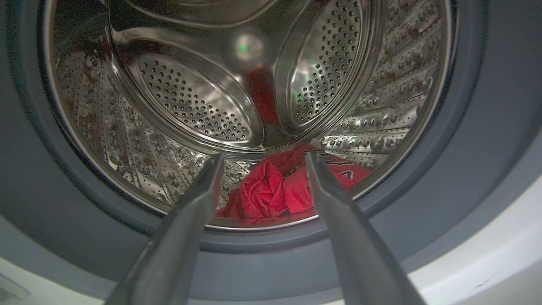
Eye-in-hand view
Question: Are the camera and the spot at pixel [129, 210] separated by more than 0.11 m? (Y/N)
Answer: Y

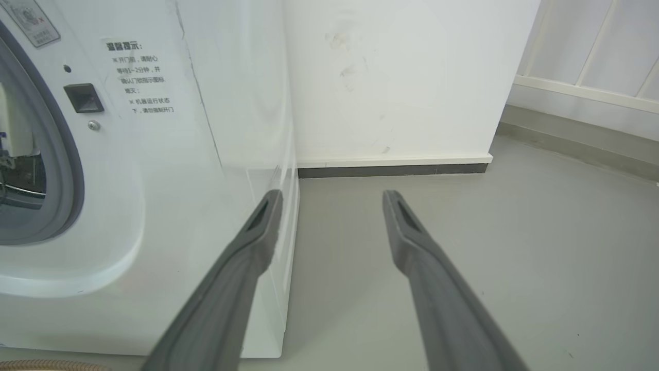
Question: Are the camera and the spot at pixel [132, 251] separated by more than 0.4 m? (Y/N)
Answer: N

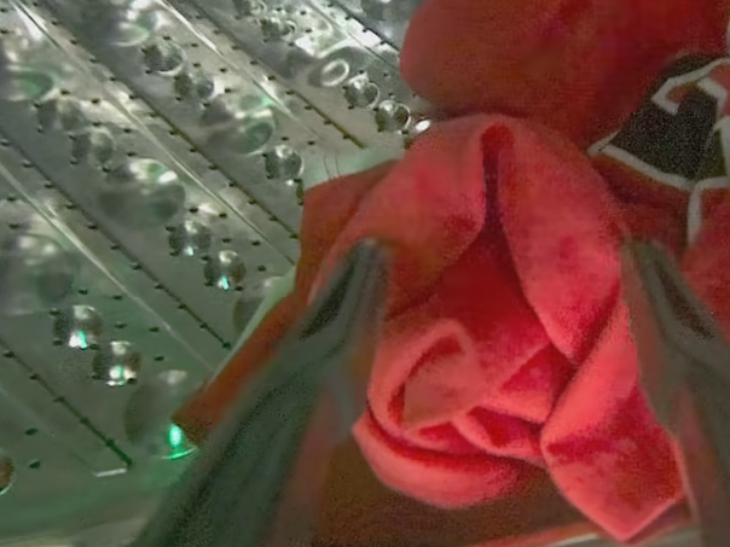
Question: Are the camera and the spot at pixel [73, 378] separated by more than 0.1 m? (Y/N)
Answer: Y

